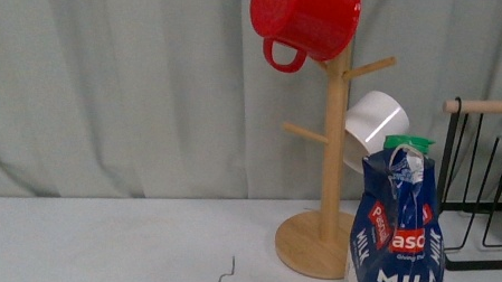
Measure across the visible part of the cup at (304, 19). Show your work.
Real size ≈ 9.0 cm
Edge pixels: (251, 0), (352, 37)
Apparent size = sqrt((352 - 251)^2 + (37 - 0)^2) = 108 px
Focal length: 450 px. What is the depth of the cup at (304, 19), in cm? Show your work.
Depth = focal length * real size / apparent size = 450 * 9.0 / 108 = 37.5 cm
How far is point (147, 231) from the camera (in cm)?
56.3
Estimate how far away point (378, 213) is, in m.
0.327
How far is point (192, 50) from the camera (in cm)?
49.3
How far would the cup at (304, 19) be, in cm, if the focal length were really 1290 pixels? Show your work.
Depth = focal length * real size / apparent size = 1290 * 9.0 / 108 = 107.5 cm
